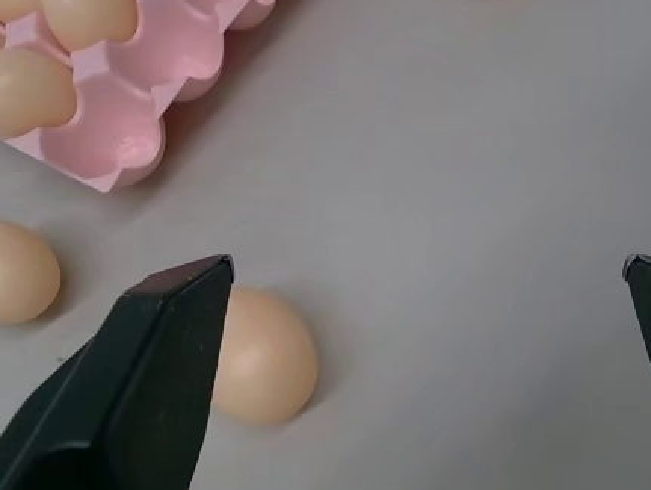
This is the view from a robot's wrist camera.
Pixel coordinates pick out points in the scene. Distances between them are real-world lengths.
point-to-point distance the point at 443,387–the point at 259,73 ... 16 cm
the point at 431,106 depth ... 25 cm
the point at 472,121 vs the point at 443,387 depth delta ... 4 cm
